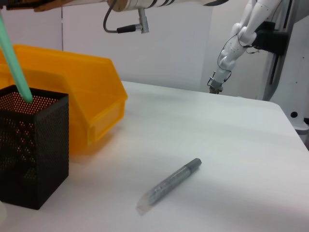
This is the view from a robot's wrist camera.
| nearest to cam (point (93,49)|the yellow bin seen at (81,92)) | the yellow bin seen at (81,92) |
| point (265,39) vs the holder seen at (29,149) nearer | the holder seen at (29,149) |
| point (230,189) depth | 380 mm |
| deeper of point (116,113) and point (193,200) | point (116,113) |
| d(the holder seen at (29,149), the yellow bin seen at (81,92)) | 235 mm |
